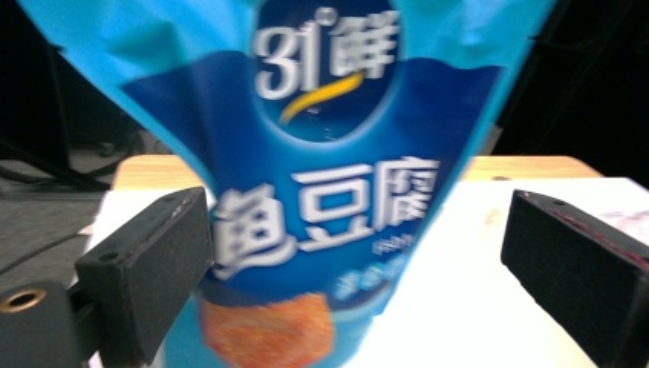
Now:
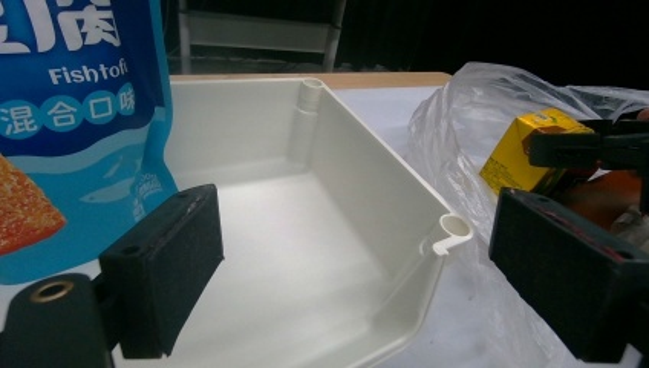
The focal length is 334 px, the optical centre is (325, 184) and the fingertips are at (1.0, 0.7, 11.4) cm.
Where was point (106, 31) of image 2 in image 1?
[418, 209]
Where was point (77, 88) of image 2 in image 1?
[387, 254]
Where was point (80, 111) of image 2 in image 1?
[384, 272]
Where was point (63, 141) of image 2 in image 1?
[363, 297]
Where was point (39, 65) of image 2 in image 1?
[372, 241]
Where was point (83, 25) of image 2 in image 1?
[405, 206]
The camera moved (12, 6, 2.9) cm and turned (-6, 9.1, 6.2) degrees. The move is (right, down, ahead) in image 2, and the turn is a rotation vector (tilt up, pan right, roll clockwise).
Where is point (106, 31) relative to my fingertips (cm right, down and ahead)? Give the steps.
Match in image 1: (418, 209)
Lens distortion: small
With the camera's turn undone = (418, 209) rotated by (6, -9.1, -6.2) degrees = (363, 167)
Parallax in x = 363 − 106 = 257 px
Pixels from centre = 363 − 325 = 38 px
Depth = (focal length × move right − pixels from centre × move ahead) ÷ parallax = (334 × 12 − 38 × 2.9) ÷ 257 = (4008 − 110.2) ÷ 257 = 3897.8 ÷ 257 = 15.2 cm
Right of the camera ≈ -10.1 cm
Down from the camera ≈ -7.1 cm
From the fingertips = (right, down, depth) − fingertips = (-10.1, -7.1, 15.2) − (1.0, 0.7, 11.4) = (-11.1, -7.8, 3.8) cm
Between the fingers? no
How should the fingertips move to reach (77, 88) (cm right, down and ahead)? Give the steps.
Match in image 1: (387, 254)
Lens distortion: small
With the camera's turn undone = (387, 254) rotated by (6, -9.1, -6.2) degrees = (338, 213)
Parallax in x = 338 − 77 = 261 px
Pixels from centre = 338 − 325 = 13 px
Depth = (focal length × move right − pixels from centre × move ahead) ÷ parallax = (334 × 12 − 13 × 2.9) ÷ 261 = (4008 − 37.7) ÷ 261 = 3970.3 ÷ 261 = 15.2 cm
Right of the camera ≈ -11.4 cm
Down from the camera ≈ -4.5 cm
From the fingertips = (right, down, depth) − fingertips = (-11.4, -4.5, 15.2) − (1.0, 0.7, 11.4) = (-12.4, -5.2, 3.8) cm
Between the fingers? no
